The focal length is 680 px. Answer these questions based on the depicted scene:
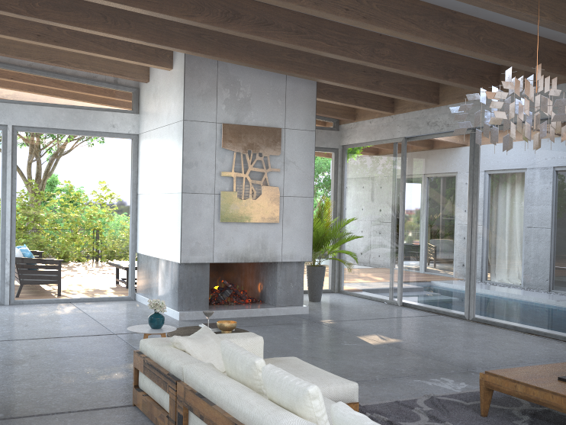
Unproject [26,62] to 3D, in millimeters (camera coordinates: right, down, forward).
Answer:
(-3862, -2262, 10048)

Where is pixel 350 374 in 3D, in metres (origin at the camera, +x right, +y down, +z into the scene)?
(0.63, 1.51, 6.31)

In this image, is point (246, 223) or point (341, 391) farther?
point (246, 223)

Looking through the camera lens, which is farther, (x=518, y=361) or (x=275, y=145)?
(x=275, y=145)

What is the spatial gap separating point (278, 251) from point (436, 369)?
3.57 m

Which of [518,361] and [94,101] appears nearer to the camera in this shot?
[518,361]

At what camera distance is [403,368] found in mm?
6607

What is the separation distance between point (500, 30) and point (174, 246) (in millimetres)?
4865

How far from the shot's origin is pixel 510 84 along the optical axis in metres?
4.18

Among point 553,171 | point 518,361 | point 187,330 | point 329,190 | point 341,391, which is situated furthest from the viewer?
point 329,190

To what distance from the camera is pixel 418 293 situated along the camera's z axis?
10.8m

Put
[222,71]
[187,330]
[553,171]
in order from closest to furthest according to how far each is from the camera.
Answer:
1. [187,330]
2. [553,171]
3. [222,71]

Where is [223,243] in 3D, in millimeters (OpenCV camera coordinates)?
(-826, 431, 9273)

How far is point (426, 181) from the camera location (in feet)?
35.1

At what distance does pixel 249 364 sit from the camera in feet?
12.5

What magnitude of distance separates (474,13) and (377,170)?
4606 millimetres

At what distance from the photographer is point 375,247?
11.7 meters

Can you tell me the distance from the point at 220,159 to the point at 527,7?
4.46 m

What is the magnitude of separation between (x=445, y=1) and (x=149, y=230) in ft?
17.8

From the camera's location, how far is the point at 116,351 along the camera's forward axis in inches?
274

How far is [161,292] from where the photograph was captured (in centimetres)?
975

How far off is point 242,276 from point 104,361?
4551mm

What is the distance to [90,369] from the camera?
614 cm
